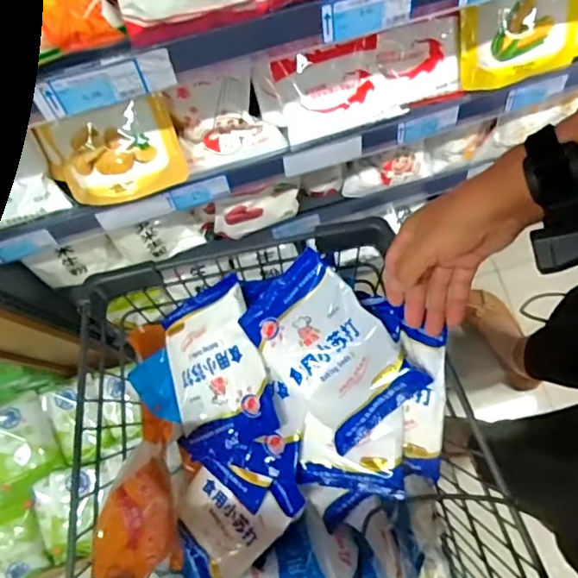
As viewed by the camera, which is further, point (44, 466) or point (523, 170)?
point (44, 466)

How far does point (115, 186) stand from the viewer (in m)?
0.604

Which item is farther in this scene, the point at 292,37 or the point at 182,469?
the point at 182,469

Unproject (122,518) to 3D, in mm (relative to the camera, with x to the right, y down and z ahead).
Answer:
(-166, 227, 524)

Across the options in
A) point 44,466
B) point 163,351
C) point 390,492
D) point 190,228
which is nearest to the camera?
point 390,492

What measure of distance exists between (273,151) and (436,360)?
0.314 metres

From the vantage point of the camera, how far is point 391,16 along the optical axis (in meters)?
0.472

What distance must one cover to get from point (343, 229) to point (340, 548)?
368 mm

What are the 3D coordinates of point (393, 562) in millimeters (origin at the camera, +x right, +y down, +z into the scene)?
(117, 305, 591)

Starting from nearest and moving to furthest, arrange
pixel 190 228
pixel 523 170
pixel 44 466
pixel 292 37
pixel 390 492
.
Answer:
pixel 523 170
pixel 292 37
pixel 390 492
pixel 190 228
pixel 44 466

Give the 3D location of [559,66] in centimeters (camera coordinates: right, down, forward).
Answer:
(33.9, -27.8, 66.1)

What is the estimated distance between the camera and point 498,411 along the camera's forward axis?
118.5cm

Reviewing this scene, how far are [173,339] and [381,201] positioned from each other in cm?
46.3

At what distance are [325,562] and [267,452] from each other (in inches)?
5.88

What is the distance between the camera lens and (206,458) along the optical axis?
2.027ft

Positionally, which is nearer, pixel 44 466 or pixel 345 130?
pixel 345 130

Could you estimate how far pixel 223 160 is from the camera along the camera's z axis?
2.086 feet

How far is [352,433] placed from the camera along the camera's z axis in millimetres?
555

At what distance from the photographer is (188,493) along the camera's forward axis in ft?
2.135

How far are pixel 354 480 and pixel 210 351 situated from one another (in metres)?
0.217

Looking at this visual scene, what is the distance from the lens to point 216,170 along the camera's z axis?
25.14 inches

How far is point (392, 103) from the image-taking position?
0.643 metres

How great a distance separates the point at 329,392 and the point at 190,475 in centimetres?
25.8
